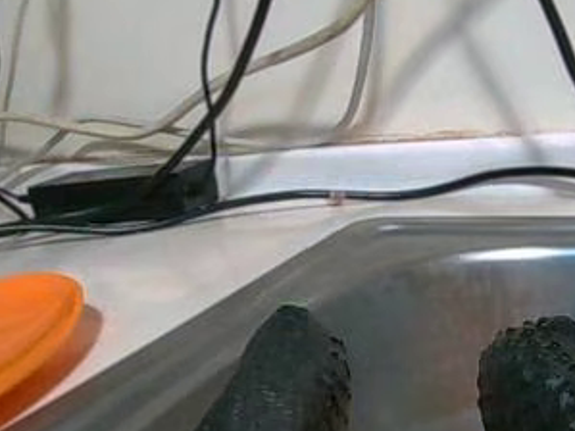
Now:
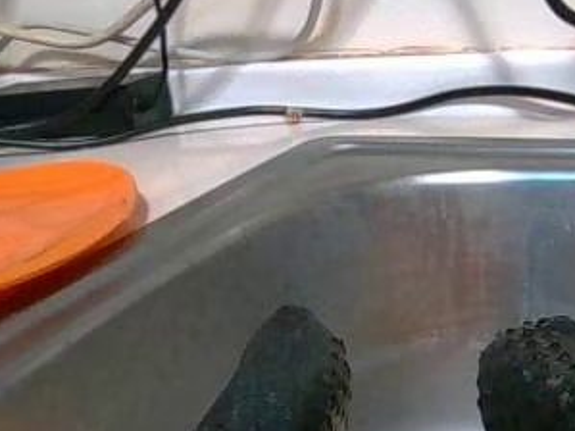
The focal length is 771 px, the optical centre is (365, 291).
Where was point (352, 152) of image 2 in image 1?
[399, 233]
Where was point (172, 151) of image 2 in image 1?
[220, 234]
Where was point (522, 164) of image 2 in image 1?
[561, 241]
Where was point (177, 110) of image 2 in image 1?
[223, 195]
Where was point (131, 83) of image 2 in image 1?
[182, 171]
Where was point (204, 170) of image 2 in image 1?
[257, 252]
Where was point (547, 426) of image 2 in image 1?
on the gripper
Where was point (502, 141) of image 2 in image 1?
[541, 219]
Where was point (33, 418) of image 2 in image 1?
out of view
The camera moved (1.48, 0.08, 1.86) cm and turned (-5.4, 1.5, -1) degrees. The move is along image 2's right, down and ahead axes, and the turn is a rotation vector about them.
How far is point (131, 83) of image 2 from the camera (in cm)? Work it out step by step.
Match in image 1: (182, 171)
Lens distortion: small
Corrected for the turn = (182, 171) rotated by (5.4, -1.5, 1) degrees = (160, 91)
Parallax in x = 160 - 131 = 29 px
Pixels from centre = 160 - 365 = -205 px
Depth = (focal length * move right - pixels from centre * move ahead) / parallax = (771 * 1.48 - (-205) * 1.86) / 29 = (1141.08 - (-381.3)) / 29 = 1522.38 / 29 = 52.5 cm
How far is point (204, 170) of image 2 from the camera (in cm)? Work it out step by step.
Match in image 1: (257, 252)
Lens distortion: small
Corrected for the turn = (257, 252) rotated by (5.4, -1.5, 1) degrees = (237, 176)
Parallax in x = 237 - 204 = 33 px
Pixels from centre = 237 - 365 = -128 px
Depth = (focal length * move right - pixels from centre * move ahead) / parallax = (771 * 1.48 - (-128) * 1.86) / 33 = (1141.08 - (-238.08)) / 33 = 1379.16 / 33 = 41.8 cm
